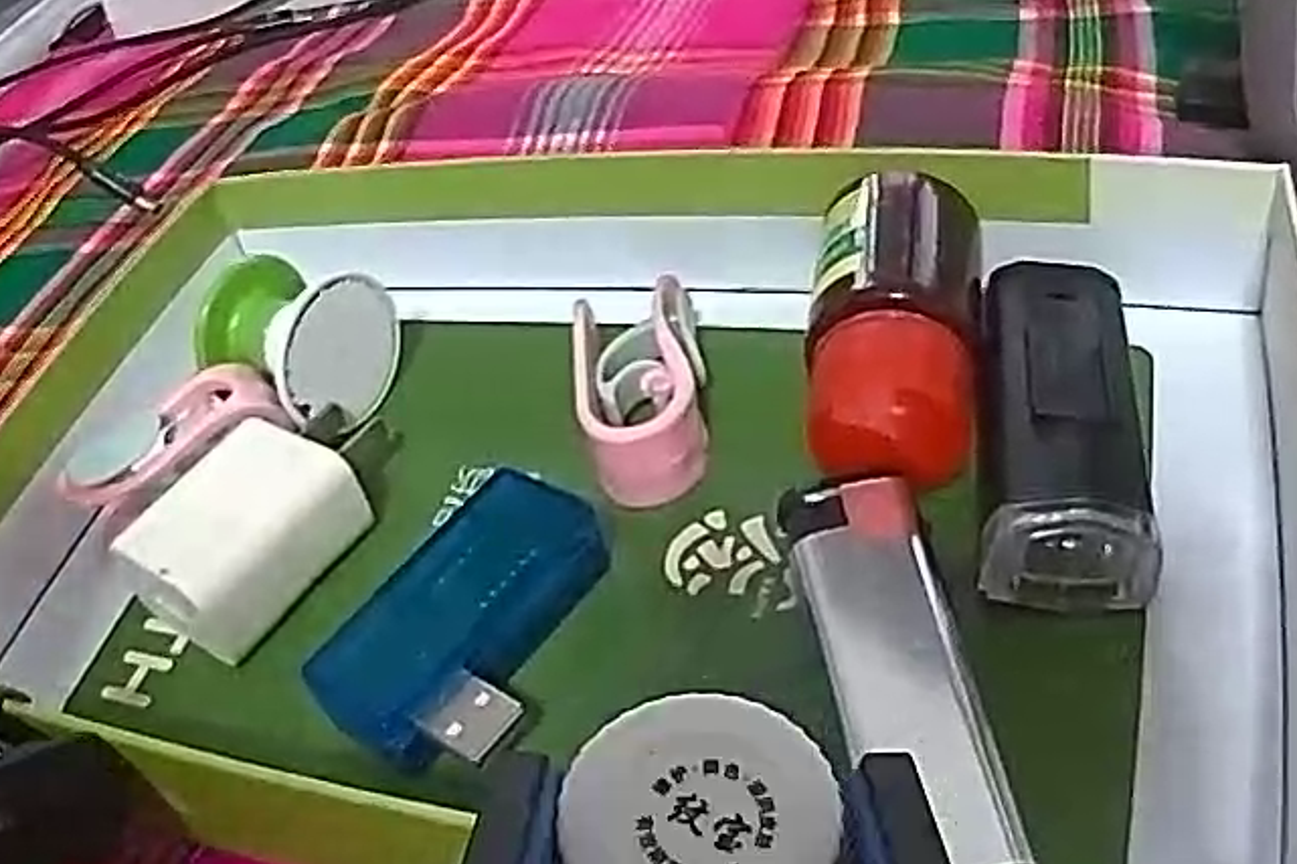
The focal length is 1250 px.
| camera depth of the red cap | 196 mm |
| camera depth of the white round lid near x=703, y=816 | 111 mm |
| width across the red cap | 27 mm |
